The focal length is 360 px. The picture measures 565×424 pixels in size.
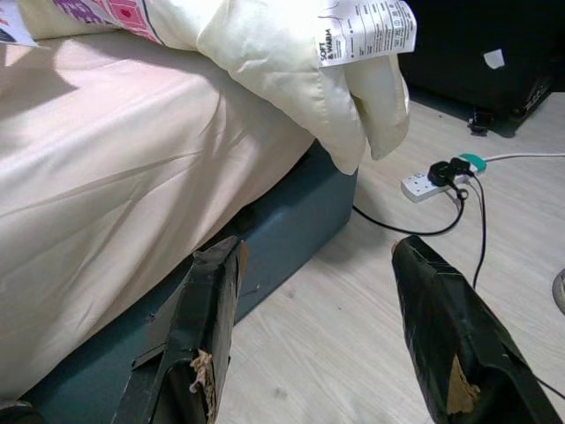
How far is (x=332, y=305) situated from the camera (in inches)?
25.68

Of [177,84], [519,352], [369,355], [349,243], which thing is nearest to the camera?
[519,352]

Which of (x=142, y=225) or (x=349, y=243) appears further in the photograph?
(x=349, y=243)

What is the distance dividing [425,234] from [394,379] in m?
0.298

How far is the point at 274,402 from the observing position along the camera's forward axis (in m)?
0.555

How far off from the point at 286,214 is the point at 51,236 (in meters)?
0.314

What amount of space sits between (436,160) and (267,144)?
58.5cm

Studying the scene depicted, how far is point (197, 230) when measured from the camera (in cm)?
41.1

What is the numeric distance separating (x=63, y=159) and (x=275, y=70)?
0.190m

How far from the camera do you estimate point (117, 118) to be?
0.309m

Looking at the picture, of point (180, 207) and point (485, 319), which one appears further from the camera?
point (180, 207)

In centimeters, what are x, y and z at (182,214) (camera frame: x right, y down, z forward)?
(-10.6, 0.6, 37.9)

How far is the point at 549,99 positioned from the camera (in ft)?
3.199

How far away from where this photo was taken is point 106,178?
0.312 metres

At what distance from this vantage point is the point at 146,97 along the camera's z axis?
0.322 metres

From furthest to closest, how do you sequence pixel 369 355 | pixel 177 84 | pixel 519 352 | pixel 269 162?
pixel 369 355, pixel 269 162, pixel 177 84, pixel 519 352

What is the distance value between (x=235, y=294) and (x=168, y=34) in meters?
0.280

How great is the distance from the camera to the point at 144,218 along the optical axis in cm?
35.0

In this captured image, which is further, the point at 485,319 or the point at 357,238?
the point at 357,238

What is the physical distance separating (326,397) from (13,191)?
494mm

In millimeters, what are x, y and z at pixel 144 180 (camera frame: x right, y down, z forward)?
(-129, -26, 335)

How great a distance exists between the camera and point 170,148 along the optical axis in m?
0.341

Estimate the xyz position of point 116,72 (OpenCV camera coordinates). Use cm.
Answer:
(-15.7, -12.8, 33.7)
